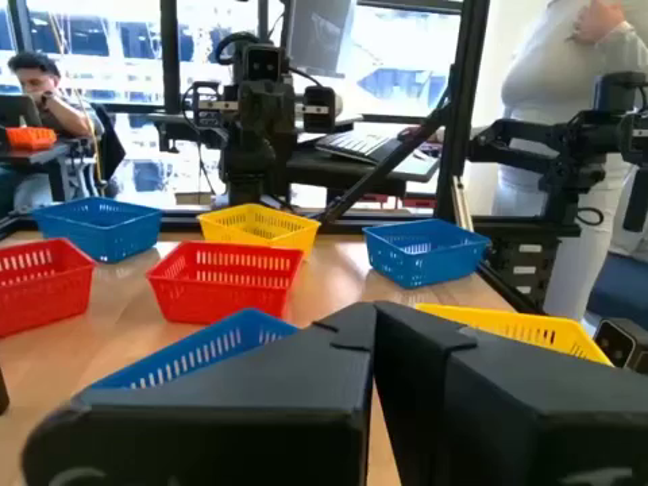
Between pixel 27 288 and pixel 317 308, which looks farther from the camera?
pixel 317 308

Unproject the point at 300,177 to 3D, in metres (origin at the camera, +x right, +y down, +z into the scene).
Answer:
(-0.054, -0.151, 1.015)

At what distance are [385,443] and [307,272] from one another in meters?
0.328

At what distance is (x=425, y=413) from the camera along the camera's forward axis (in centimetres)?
6.5

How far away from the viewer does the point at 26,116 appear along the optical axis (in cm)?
220.3

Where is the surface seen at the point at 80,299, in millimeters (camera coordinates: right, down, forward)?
(-264, 61, 476)

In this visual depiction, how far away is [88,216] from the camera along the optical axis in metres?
0.690

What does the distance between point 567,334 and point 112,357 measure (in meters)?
0.431

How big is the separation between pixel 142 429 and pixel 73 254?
0.561 metres

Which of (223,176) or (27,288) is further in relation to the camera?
(223,176)

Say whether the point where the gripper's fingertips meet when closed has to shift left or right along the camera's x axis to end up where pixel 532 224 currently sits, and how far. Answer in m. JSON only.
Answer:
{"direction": "right", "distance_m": 0.353}

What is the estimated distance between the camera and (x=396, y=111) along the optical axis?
2.899 m

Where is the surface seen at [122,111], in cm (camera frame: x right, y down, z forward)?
(-115.3, -75.2, 251.2)

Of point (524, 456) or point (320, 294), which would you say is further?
point (320, 294)

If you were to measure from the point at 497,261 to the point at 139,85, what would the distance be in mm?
2388

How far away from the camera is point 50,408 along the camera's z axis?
13.78 inches

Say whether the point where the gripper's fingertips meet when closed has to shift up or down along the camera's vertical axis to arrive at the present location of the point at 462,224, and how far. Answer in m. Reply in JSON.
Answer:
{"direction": "up", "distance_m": 0.050}

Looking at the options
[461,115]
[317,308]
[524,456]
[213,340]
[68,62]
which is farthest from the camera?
[68,62]

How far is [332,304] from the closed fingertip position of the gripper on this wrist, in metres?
0.425

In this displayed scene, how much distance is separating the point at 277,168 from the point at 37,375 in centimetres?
51.2

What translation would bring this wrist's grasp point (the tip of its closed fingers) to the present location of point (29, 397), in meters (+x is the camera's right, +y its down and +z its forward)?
(-0.258, 0.109, 0.255)

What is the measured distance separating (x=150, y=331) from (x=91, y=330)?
6.2 centimetres

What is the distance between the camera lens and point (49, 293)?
450 mm

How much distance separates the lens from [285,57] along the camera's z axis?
1.966ft

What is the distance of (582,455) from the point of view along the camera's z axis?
0.035 metres

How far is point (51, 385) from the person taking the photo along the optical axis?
37.9 cm

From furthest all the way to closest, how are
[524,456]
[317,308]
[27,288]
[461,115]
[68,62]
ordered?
[68,62] → [461,115] → [317,308] → [27,288] → [524,456]
